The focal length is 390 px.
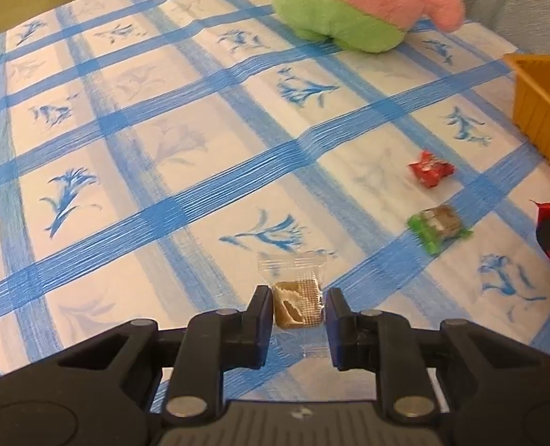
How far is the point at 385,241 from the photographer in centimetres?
25.5

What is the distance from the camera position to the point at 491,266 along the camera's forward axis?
0.24 meters

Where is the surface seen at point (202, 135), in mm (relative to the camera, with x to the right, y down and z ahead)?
(-60, -71, 309)

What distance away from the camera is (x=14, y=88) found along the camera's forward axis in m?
0.35

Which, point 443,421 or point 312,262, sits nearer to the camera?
point 443,421

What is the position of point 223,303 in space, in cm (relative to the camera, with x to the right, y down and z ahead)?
(-3.1, 4.8, 22.8)

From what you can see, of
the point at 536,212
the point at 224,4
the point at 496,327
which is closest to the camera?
the point at 496,327

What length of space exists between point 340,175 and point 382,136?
61 mm

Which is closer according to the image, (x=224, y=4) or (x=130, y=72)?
(x=130, y=72)

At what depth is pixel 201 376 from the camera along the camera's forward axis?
0.07 m

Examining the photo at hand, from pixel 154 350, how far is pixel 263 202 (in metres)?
0.19

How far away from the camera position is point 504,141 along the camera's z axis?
32.2 cm

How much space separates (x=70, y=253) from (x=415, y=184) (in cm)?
25.8

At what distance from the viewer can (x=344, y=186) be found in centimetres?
28.1

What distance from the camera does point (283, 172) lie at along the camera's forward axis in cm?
28.9

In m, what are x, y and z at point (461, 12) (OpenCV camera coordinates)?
(0.200, -0.228, 0.340)

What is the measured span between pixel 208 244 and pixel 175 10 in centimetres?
36.1

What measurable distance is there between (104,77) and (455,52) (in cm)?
42.2

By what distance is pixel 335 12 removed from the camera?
1.100 ft

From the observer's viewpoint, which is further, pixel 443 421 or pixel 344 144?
pixel 344 144

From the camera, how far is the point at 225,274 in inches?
9.43

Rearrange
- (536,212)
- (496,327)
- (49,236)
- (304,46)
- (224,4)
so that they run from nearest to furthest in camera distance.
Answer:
(496,327), (49,236), (536,212), (304,46), (224,4)

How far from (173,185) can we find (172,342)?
19.8 cm
